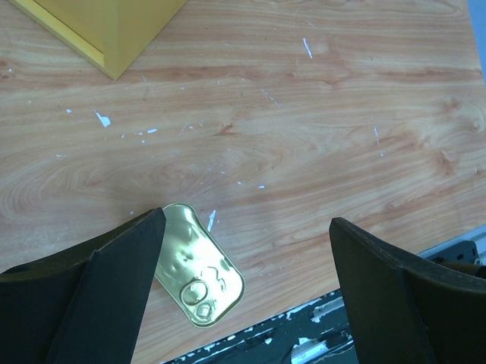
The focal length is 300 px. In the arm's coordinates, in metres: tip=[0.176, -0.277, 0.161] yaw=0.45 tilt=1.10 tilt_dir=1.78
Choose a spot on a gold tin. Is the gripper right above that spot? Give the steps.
Gold tin: at (194, 271)
Spot straight below the gripper: (194, 226)
Offset right in the image ≈ 0.002 m
Offset up in the image ≈ -0.035 m
Image right, in the arm's axes = (cos(yaw), sin(yaw)) = (cos(0.45), sin(0.45)) = (0.900, 0.435)
Image up, in the arm's axes = (-sin(yaw), cos(yaw)) = (-0.435, 0.900)
Move = offset right × image right + offset up × image up = 0.002 × (0.900, 0.435) + (-0.035) × (-0.435, 0.900) = (0.017, -0.031) m
Target = tip + move = (0.176, -0.277) + (0.017, -0.031) = (0.193, -0.308) m
Length of the move = √(0.017² + (-0.031)²) = 0.035 m
Lined up (within 0.02 m)? 0.035 ≥ 0.02, so no
